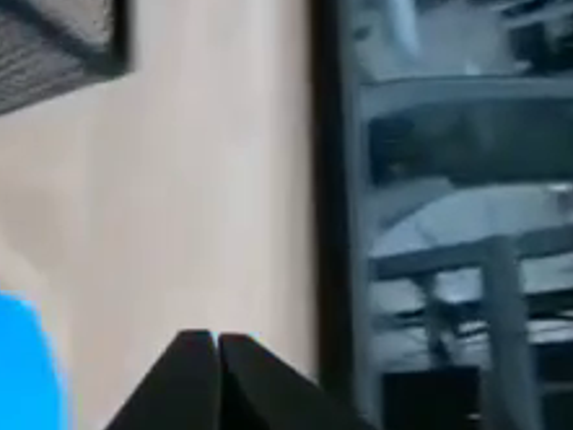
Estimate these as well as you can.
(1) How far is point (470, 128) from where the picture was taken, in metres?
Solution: Around 1.484m.
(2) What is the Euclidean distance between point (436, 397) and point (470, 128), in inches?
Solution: About 24.4in apart.
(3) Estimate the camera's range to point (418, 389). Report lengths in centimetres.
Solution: Approximately 183.9cm.
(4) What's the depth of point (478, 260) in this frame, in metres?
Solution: Estimated at 2.545m.
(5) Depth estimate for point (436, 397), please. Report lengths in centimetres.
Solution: Approximately 181.5cm.
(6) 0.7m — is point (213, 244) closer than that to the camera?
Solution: Yes.
